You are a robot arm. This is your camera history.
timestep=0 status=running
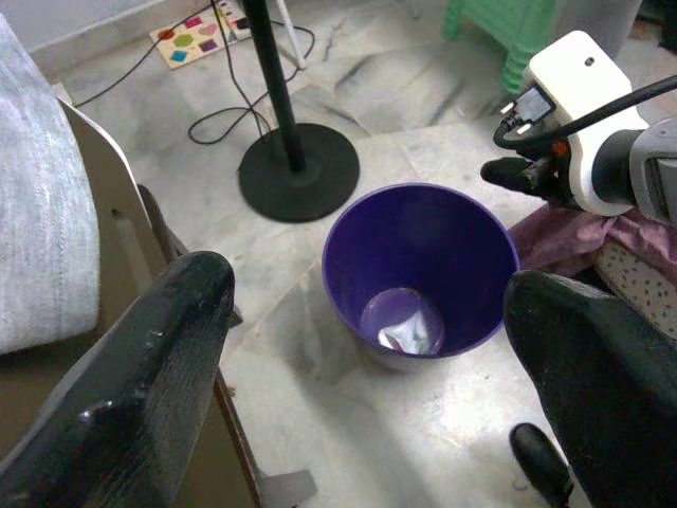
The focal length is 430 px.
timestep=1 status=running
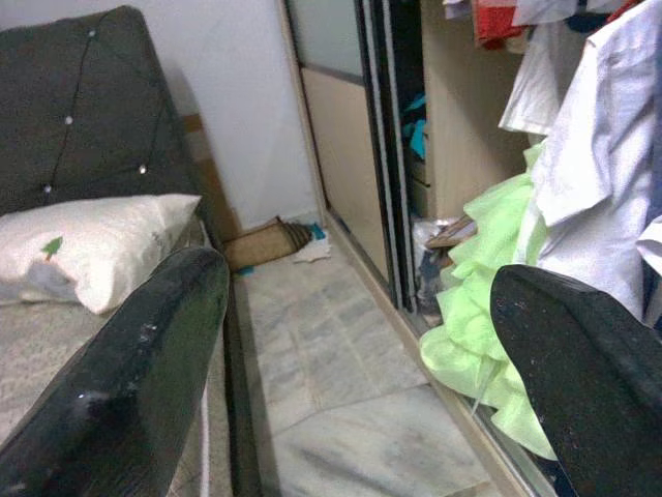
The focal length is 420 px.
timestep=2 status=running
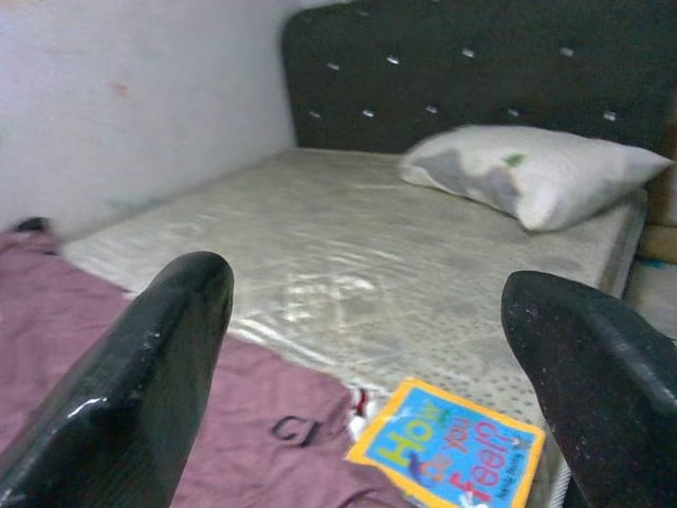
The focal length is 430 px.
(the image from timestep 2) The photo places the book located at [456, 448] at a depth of 48.3 centimetres.
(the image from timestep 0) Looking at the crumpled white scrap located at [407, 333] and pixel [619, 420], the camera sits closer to pixel [619, 420].
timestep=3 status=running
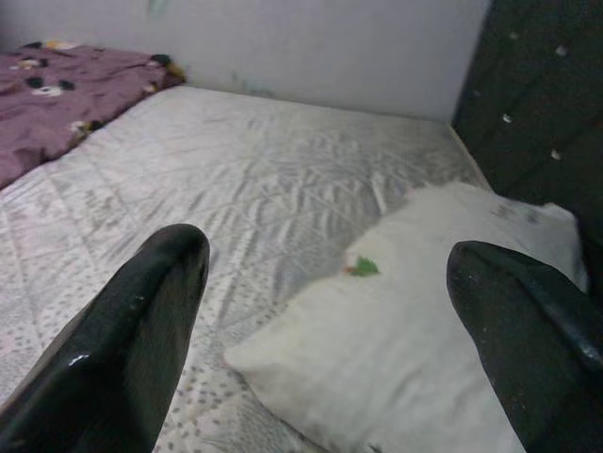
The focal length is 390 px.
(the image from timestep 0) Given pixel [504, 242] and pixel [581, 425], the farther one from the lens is pixel [504, 242].
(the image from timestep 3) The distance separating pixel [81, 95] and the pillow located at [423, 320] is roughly 126.1 centimetres.
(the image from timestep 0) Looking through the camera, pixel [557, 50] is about 25.4 centimetres away.
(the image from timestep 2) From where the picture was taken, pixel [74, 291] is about 90.9 centimetres away.
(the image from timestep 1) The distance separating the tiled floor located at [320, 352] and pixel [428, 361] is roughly 43.3 centimetres.
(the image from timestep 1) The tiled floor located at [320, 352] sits 120.8 centimetres from the camera.
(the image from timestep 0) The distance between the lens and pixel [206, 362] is 8.5 centimetres.
